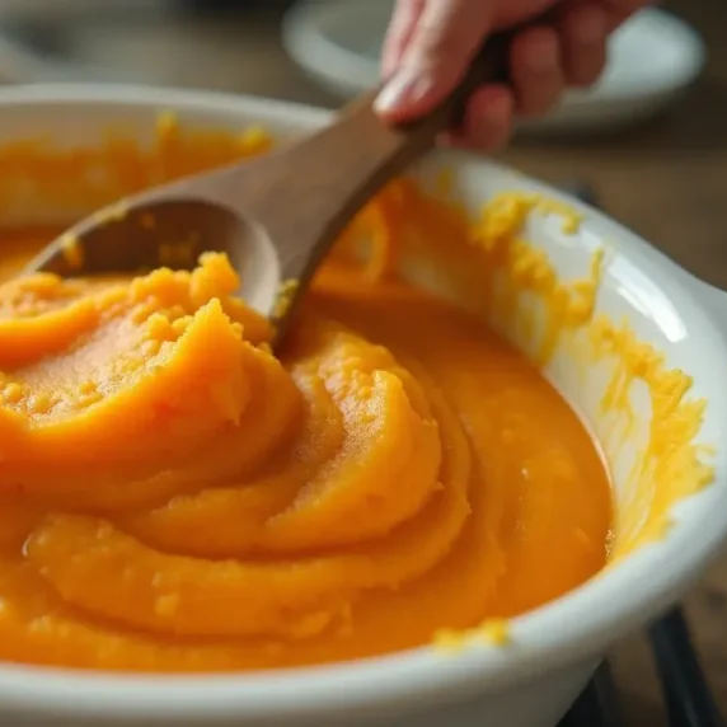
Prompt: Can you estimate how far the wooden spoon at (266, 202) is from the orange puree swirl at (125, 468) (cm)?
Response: 11cm

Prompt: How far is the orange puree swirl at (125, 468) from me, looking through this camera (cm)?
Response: 36cm

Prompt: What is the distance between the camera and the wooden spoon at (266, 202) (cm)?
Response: 44cm

